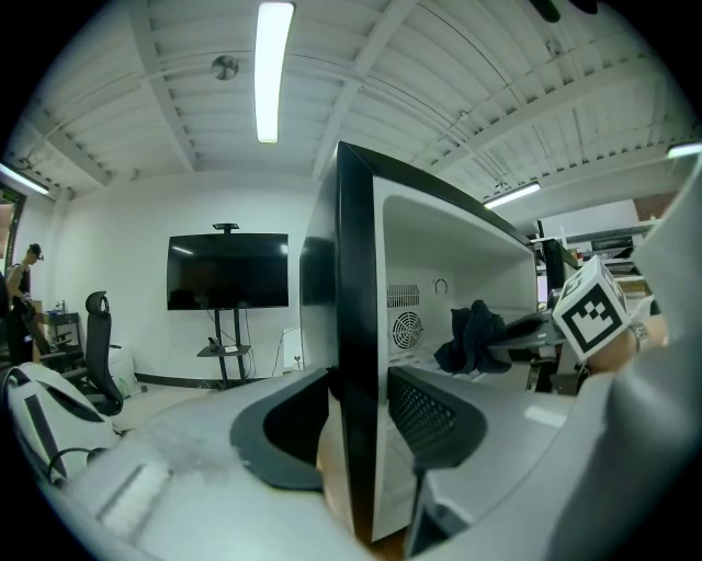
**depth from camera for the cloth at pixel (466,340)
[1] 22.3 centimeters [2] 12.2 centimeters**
[1] 22.3 centimeters

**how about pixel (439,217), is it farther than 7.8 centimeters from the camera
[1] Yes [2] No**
[1] Yes

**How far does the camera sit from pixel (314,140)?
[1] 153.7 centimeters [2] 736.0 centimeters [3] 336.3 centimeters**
[1] 153.7 centimeters

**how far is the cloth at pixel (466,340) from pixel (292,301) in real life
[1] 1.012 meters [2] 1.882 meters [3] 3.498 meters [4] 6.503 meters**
[2] 1.882 meters

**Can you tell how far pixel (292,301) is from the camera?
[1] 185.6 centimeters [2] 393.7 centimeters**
[1] 185.6 centimeters

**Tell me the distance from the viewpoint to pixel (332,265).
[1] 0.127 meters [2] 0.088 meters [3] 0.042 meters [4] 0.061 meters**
[2] 0.088 meters

